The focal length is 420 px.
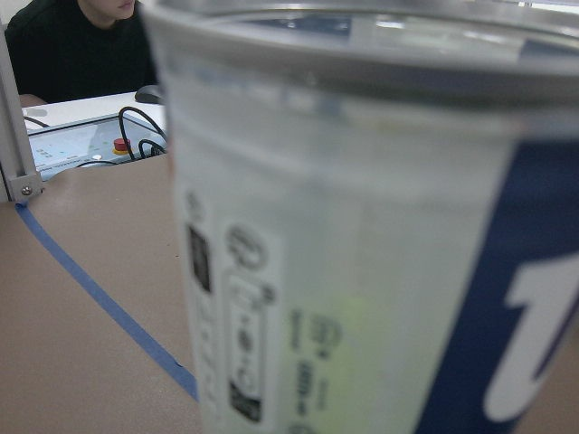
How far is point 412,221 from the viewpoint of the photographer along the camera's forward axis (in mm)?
130

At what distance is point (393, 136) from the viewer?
0.444 ft

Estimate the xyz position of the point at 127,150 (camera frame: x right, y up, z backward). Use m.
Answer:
(-0.288, 0.121, -0.745)

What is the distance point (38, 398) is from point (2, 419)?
0.77 inches

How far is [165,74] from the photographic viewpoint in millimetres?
186

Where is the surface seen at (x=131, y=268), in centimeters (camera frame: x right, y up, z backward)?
(-13.5, -4.2, -35.9)

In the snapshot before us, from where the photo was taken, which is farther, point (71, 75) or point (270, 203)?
point (71, 75)

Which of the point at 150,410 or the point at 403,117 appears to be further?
the point at 150,410

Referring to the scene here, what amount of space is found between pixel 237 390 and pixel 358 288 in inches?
2.34

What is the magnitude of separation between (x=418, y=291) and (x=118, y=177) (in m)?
0.450

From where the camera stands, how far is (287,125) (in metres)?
0.144

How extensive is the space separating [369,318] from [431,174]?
49 millimetres

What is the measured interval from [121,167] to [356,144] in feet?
1.503

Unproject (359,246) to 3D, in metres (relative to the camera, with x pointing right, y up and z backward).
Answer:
(0.022, -0.009, -0.130)

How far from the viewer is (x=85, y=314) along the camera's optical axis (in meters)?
0.308

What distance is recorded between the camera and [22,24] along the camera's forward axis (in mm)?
1155

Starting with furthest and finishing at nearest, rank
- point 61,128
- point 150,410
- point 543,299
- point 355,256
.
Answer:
1. point 61,128
2. point 150,410
3. point 543,299
4. point 355,256

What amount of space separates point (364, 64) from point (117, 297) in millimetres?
266

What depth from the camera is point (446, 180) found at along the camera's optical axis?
0.438ft

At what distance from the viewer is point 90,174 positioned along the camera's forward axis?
503mm

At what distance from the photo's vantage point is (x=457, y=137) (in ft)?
0.454

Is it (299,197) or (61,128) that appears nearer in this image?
(299,197)

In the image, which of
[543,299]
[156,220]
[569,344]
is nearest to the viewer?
[543,299]
